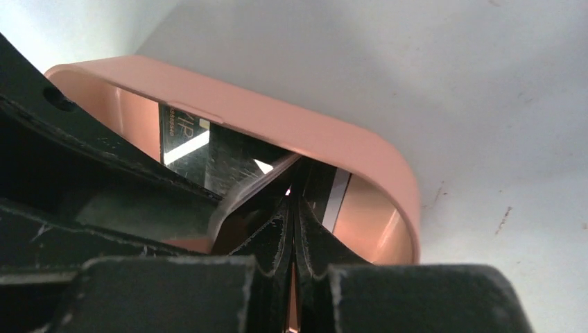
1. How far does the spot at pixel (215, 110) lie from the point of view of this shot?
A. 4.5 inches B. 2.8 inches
A
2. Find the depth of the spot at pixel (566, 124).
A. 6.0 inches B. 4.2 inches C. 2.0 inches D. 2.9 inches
B
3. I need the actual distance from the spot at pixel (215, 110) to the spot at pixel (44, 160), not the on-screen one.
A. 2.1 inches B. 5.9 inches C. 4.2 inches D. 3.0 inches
A
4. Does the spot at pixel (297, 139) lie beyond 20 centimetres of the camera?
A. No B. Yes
A
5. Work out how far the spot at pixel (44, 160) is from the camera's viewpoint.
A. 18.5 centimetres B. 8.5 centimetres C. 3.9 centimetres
B
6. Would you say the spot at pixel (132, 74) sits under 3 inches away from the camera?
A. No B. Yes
A
